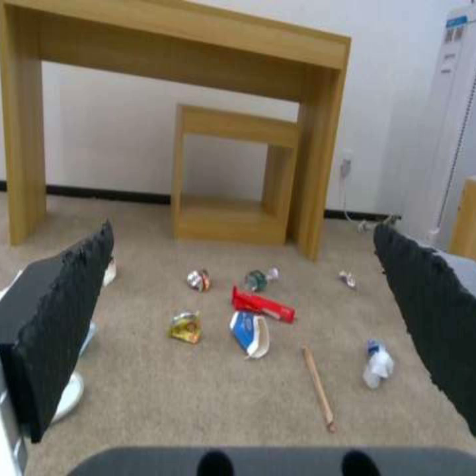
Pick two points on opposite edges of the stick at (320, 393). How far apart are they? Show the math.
Actual span ≈ 22.4 cm
Endpoints: (305, 346), (333, 432)
Span in the image = √((333 − 305)² + (432 − 346)²) = 90 px
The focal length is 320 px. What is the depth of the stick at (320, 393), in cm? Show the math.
Distance from the camera = focal length × actual span / span in the image = 320 × 22.4 / 90 = 79.6 cm
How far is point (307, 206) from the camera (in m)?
1.561
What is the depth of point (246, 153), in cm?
195.7
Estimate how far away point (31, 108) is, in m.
1.329
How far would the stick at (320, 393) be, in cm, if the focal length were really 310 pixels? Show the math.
Distance from the camera = focal length × actual span / span in the image = 310 × 22.4 / 90 = 77.2 cm
